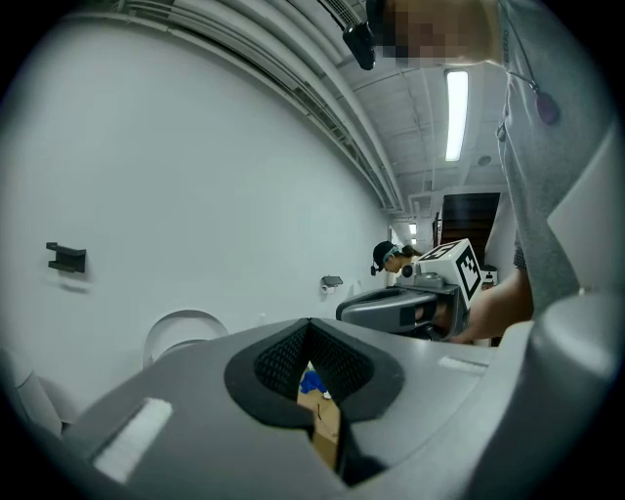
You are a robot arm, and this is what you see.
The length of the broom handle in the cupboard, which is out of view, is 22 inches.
What is the distance between the camera and the raised lid at x=184, y=333? No need to be exact. It's roughly 0.4 metres from the lens.
Is the surface at x=226, y=179 in excess of 1 metre from the lens? Yes or no? no
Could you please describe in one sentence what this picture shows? A wide-angle view from a gripper shows a room with a plain pale wall and overhead pipes, a person in a grey top close by on the right, and another person wearing a cap in the background.
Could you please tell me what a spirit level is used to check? A spirit level is used to check whether a surface is perfectly horizontal or vertical.
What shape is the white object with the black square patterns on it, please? It is shaped like a cube.
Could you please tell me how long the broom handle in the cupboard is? 22 inches
How far apart are the surface at x=318, y=125 and the raised lid at x=184, y=333 in real space, point to point? No need to be exact. Estimated: 1.8 metres.
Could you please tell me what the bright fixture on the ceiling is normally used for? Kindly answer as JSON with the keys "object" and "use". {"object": "ceiling light", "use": "lighting up the room"}
Say which is nearer to the lens: the surface at x=250, y=228 or the surface at x=431, y=209. The surface at x=250, y=228 is nearer the lens.
